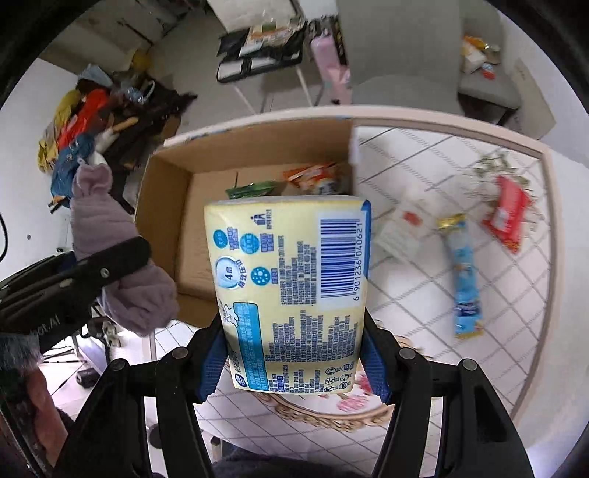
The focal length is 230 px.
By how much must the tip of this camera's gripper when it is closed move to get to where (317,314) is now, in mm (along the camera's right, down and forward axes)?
(9, -10, -41)

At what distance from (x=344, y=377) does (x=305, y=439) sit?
1.137 ft

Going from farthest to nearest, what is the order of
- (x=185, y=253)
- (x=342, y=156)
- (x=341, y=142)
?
1. (x=185, y=253)
2. (x=342, y=156)
3. (x=341, y=142)

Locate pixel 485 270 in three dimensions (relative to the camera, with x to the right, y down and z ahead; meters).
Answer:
(0.280, 0.031, 0.238)

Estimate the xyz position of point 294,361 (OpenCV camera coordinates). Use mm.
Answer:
(1, 51, 95)

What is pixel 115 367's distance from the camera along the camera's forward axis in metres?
0.060

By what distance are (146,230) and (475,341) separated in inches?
21.92

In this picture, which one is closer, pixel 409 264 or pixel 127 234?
pixel 127 234

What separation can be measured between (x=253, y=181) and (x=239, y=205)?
295 mm

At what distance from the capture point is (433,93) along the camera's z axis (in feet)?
1.676

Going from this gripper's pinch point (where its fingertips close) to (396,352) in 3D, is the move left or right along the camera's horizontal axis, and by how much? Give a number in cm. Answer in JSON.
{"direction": "right", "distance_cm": 4.1}

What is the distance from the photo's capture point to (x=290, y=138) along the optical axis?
26.3 cm

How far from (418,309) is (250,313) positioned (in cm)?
27.0

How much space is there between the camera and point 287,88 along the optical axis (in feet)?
3.818

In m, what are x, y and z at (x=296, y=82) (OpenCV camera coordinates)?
(0.029, -1.045, 1.145)

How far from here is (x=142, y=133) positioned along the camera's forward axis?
1322 mm

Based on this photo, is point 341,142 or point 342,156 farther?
point 342,156

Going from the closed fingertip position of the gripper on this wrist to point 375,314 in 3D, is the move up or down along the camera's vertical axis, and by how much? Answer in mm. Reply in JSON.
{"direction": "down", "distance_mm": 53}

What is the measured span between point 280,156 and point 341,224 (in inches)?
10.60

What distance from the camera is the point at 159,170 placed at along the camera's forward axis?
33.6 cm

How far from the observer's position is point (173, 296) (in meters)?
0.131

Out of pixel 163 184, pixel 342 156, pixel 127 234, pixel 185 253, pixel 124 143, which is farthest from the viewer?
pixel 124 143

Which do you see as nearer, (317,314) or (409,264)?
(317,314)

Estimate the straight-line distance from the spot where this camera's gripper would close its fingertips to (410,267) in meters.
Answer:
0.219

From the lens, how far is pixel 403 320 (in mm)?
276

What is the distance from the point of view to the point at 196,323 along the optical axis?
0.257m

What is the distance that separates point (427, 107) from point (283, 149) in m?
0.594
